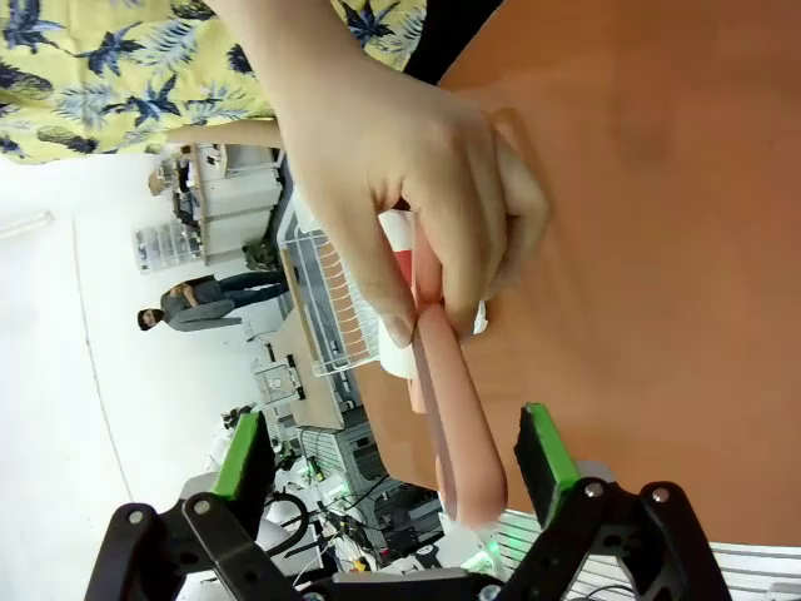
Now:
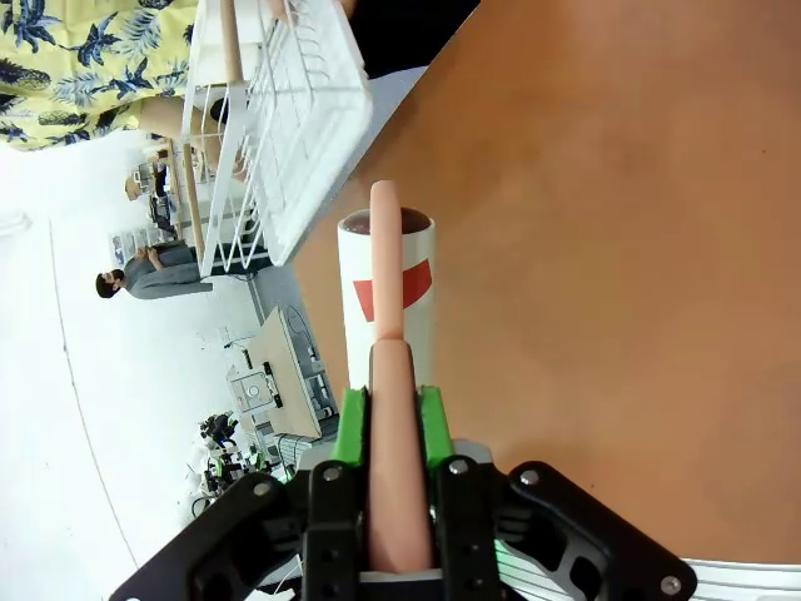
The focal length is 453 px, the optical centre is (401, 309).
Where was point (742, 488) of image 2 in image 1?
[755, 472]
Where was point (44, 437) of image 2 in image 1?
[66, 430]
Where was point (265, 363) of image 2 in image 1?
[289, 356]
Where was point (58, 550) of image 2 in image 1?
[78, 541]
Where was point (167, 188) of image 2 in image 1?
[190, 183]
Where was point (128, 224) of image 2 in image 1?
[151, 220]
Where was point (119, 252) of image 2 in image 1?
[142, 247]
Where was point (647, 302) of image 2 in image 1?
[663, 288]
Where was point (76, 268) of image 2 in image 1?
[100, 265]
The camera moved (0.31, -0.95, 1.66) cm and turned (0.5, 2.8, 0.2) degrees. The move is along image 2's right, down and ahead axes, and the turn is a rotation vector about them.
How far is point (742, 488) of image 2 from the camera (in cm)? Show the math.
In image 1: (755, 472)
Lens distortion: too large to triangulate
Estimated depth ~ 28.2 cm
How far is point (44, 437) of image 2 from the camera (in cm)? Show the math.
In image 1: (66, 430)
Lens distortion: too large to triangulate
Estimated depth ~ 355.5 cm
